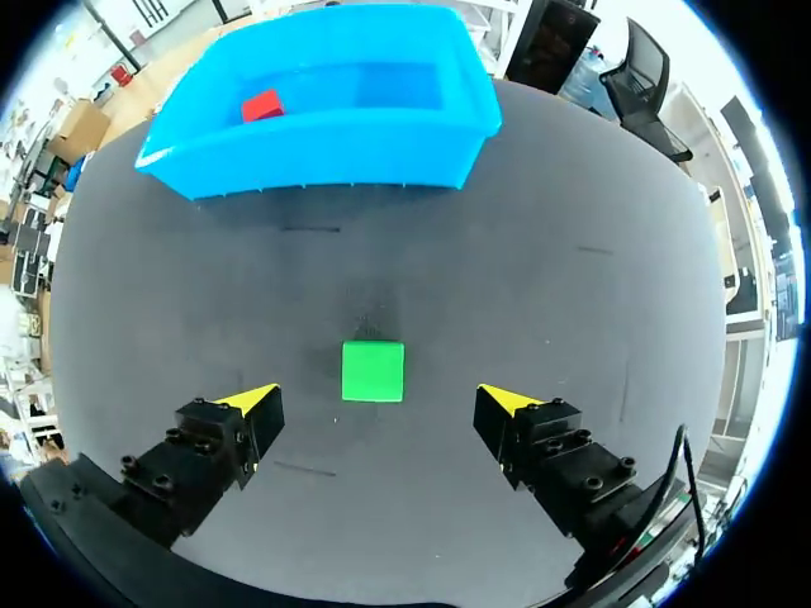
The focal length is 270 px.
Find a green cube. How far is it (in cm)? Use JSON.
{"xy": [373, 364], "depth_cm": 12.1}
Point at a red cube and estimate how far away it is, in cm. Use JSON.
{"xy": [262, 107], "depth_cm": 14.1}
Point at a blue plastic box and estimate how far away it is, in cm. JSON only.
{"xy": [384, 88], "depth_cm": 17.4}
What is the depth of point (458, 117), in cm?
9.6
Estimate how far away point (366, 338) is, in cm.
15.1
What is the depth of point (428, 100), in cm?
17.2
